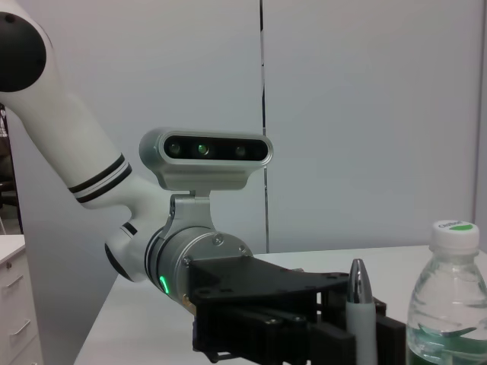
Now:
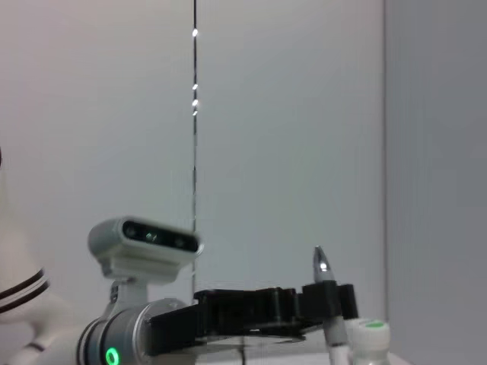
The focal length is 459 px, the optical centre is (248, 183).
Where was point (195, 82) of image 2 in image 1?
out of view
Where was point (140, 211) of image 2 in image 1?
[208, 105]
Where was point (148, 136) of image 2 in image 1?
[212, 23]
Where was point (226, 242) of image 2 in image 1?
[298, 137]
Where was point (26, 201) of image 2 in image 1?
[98, 98]
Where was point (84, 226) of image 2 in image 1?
[155, 121]
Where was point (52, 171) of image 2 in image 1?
[120, 65]
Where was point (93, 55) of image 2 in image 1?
out of view
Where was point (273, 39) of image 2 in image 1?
out of view
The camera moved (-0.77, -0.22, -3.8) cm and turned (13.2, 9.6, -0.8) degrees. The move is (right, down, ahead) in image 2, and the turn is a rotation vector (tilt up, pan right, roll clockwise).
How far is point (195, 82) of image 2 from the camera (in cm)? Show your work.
In image 1: out of view, so can't triangulate
Depth by eye ≈ 82.3 cm
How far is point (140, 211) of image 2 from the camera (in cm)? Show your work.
In image 1: (208, 105)
Lens distortion: small
Corrected for the turn = (208, 105) rotated by (-13.2, -9.6, 0.8) degrees = (130, 210)
Parallax in x = 130 - 140 = -10 px
Pixels from centre = 130 - 248 = -118 px
Depth = (focal length · move right - pixels from centre · move ahead) / parallax = (459 · (-0.77) - (-118) · (-3.8)) / (-10) = (-353.43 - 448.4) / (-10) = -801.83 / (-10) = 80.2 cm
